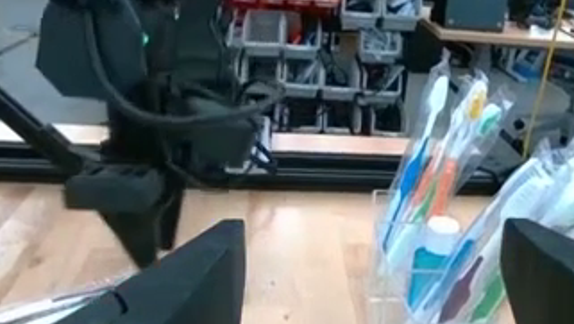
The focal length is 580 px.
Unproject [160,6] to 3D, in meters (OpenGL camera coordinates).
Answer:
(-0.083, 0.103, -0.384)

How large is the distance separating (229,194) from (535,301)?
0.572 metres

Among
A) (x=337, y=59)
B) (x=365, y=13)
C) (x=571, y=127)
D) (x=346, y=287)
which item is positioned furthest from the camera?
(x=571, y=127)

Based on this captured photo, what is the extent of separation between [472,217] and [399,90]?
1721mm

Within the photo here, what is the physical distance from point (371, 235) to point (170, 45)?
0.293 m

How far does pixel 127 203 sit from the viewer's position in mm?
371

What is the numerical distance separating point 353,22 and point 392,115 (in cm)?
42.5

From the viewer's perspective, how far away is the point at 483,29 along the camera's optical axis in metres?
2.138

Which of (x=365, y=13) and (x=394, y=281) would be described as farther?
(x=365, y=13)

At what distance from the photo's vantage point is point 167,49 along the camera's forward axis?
392 millimetres

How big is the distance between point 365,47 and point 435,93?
5.958ft

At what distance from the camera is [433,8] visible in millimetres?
2206

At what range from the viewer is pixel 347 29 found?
220.0 centimetres

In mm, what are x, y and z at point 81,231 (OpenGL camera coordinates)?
(-197, -67, -569)

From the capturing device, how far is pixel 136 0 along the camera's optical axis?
357 millimetres

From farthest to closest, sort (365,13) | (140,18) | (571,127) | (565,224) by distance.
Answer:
(571,127) > (365,13) > (140,18) > (565,224)

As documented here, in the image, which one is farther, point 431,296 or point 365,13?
point 365,13

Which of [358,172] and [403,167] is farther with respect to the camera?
[358,172]

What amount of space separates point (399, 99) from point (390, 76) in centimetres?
10.6

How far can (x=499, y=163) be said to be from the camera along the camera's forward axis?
0.709 m

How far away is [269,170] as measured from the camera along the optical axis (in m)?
0.673

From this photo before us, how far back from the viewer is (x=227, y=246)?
0.092 m

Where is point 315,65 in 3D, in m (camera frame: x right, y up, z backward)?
(0.116, 0.376, -2.232)
